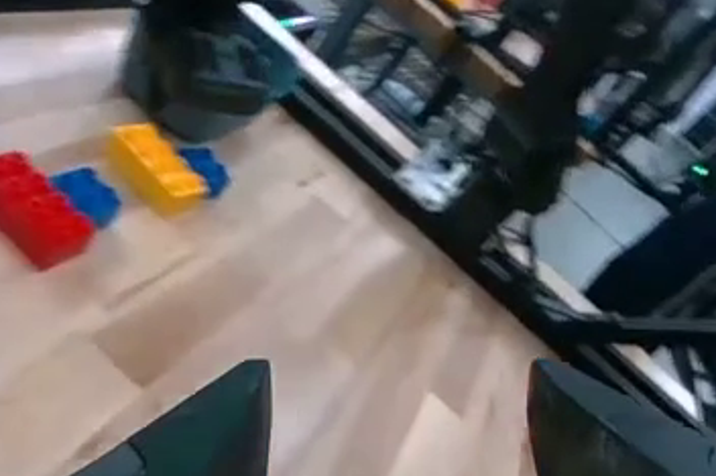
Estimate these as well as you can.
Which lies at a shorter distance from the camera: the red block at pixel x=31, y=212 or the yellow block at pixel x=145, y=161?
the red block
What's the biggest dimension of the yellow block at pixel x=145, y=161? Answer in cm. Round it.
7 cm
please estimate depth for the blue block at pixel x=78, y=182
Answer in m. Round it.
0.36 m
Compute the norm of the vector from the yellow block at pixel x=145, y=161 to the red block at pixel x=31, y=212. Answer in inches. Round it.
4 in
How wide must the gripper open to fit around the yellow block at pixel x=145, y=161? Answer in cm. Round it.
4 cm
